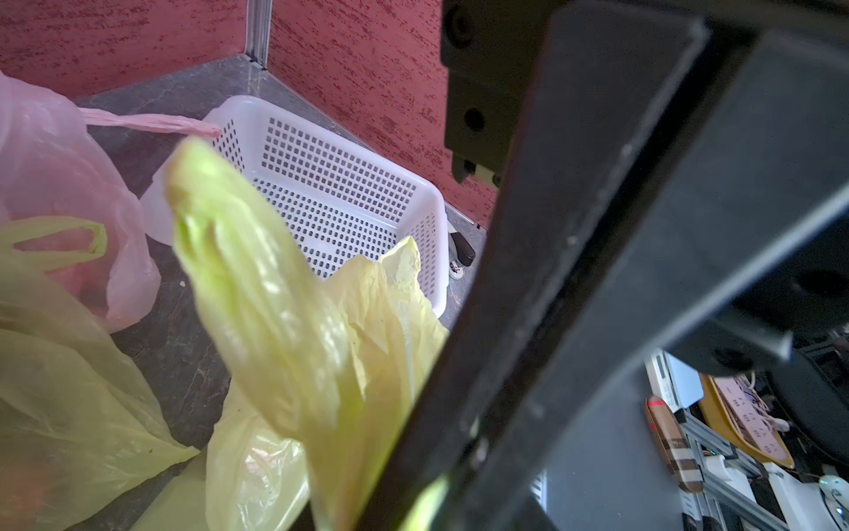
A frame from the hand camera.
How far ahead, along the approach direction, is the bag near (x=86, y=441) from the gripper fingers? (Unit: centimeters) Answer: 6.9 centimeters.
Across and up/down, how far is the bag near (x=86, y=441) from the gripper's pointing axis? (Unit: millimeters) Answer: Left 230 millimeters; down 106 millimeters.
